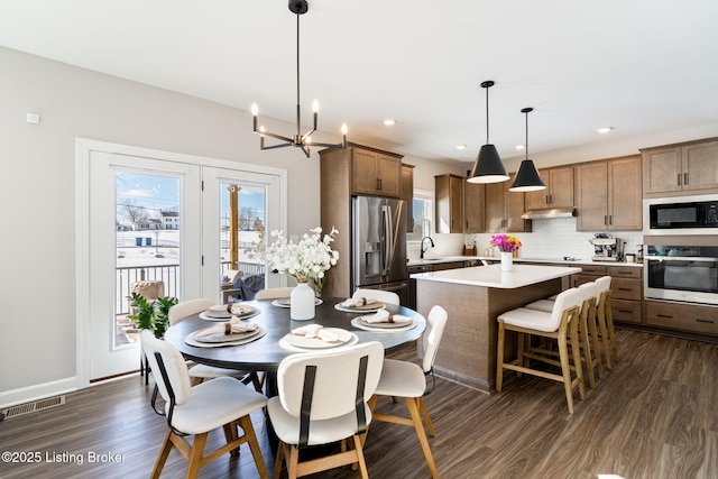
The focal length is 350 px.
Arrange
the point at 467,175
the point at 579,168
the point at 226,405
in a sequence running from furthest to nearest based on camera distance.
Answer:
1. the point at 467,175
2. the point at 579,168
3. the point at 226,405

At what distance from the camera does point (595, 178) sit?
5.33 meters

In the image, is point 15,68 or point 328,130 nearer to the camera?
point 15,68

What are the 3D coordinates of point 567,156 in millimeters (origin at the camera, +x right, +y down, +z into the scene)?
(3537, -1411, 5887)

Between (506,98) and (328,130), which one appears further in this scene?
(328,130)

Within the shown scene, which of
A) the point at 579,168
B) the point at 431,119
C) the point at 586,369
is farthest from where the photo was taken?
the point at 579,168

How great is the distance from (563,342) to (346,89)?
2.97 metres

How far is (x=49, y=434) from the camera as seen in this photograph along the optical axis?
7.66 feet

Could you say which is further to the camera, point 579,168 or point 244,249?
point 579,168

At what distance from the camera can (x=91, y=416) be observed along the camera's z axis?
2561mm

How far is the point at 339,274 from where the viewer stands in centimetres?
448

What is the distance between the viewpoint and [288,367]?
4.39 ft

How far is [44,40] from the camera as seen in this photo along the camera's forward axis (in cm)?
259

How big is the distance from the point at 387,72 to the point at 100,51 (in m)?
2.33

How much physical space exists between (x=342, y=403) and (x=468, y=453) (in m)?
1.17

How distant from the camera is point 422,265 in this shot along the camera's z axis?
5.43m

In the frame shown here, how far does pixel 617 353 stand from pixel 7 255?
5832 millimetres

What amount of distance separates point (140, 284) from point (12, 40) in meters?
2.12

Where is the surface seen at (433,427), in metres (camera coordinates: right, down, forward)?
(0.52, 1.31, 2.41)

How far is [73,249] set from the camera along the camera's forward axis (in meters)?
2.97

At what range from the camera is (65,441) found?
7.41 feet

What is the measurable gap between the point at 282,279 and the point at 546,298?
310 cm

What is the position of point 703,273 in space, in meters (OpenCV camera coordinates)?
(4.19, 0.41, 4.21)
